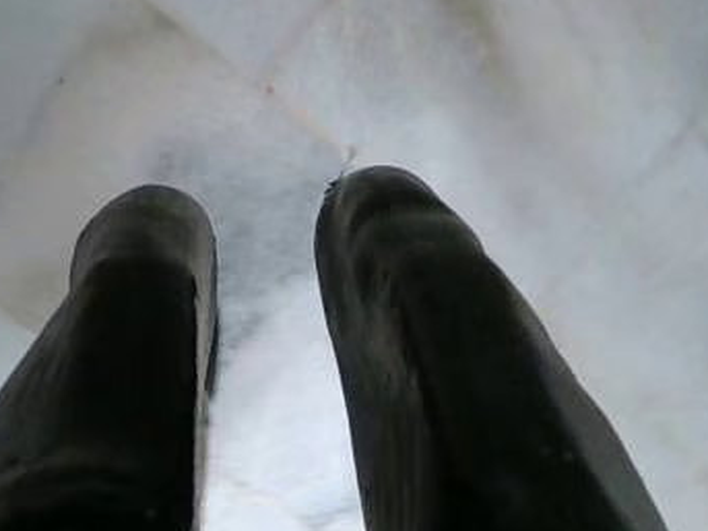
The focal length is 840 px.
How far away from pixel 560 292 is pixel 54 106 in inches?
16.58

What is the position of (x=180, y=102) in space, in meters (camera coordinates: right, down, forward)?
(-0.130, -0.122, 0.613)

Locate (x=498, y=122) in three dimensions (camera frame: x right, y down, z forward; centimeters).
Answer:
(11.0, -11.0, 67.1)

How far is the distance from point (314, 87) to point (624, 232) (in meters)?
0.28

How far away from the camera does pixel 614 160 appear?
69.4cm

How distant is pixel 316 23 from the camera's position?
634mm

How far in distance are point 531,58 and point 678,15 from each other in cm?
12.0

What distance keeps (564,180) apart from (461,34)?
14.1cm

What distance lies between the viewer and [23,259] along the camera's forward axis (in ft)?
1.95

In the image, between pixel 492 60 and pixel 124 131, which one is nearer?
pixel 124 131

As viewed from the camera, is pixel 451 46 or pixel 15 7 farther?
pixel 451 46

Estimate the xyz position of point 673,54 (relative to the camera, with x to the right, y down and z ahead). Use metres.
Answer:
(0.247, -0.164, 0.693)

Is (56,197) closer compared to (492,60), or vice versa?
(56,197)

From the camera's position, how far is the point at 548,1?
26.43 inches

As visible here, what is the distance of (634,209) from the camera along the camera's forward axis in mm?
702

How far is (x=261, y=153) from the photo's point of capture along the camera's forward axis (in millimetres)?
629

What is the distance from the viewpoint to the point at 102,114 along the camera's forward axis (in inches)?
23.56

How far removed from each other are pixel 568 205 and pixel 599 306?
0.286ft

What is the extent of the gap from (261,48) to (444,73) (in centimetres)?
14.3

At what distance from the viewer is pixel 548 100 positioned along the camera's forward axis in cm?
67.8

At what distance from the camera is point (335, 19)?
2.088 feet
